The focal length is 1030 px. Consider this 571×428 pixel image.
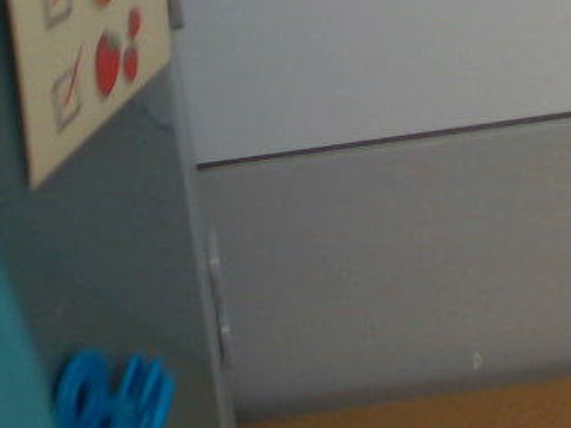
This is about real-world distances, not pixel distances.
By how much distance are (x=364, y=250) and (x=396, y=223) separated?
0.076 feet

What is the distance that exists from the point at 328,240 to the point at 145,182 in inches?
10.98

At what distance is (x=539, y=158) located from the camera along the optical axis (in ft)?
1.786

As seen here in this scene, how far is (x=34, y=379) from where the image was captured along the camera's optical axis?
0.176m

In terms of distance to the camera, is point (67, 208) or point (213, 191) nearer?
point (67, 208)

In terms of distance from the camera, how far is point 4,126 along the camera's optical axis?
0.653 ft

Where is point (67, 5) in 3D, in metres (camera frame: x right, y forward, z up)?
(-0.045, 0.210, 0.043)

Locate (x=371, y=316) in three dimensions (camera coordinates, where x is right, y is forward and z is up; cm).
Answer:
(4.8, 59.1, -5.8)

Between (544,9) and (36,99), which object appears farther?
(544,9)

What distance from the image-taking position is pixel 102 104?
23.7cm

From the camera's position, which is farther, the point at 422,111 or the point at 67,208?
the point at 422,111

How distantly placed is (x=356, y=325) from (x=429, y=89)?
0.485ft

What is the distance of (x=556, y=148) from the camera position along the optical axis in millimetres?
543

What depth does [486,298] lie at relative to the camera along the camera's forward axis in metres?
0.592

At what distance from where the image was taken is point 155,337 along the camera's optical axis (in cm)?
30.3

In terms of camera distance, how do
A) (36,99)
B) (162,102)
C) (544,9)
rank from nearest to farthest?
(36,99) → (162,102) → (544,9)

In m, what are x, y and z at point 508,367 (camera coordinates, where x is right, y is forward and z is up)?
(0.130, 0.622, -0.090)

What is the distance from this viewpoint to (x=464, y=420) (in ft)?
1.937

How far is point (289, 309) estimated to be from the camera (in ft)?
1.907

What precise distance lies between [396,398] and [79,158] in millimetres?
421

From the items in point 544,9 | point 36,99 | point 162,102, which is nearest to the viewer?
point 36,99

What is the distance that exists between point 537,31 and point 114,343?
319 mm

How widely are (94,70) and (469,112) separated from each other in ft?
1.095
